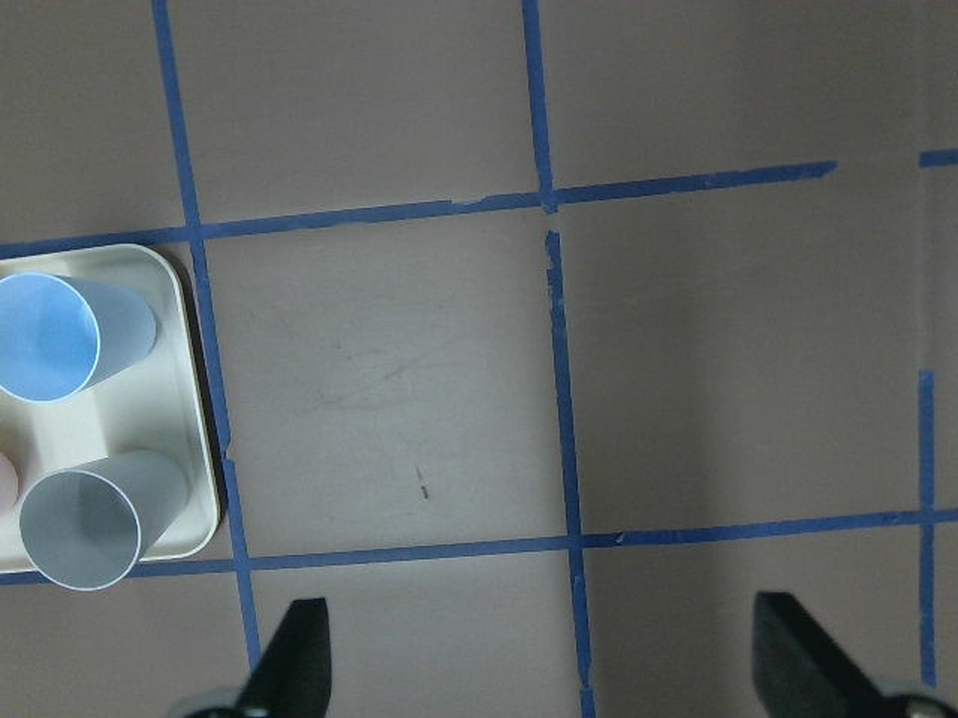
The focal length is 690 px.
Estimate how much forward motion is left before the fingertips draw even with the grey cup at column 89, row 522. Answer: 30.0 centimeters
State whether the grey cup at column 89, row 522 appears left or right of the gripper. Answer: left
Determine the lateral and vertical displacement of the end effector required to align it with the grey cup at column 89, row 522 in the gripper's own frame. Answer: 28.2 centimeters left; 8.7 centimeters down
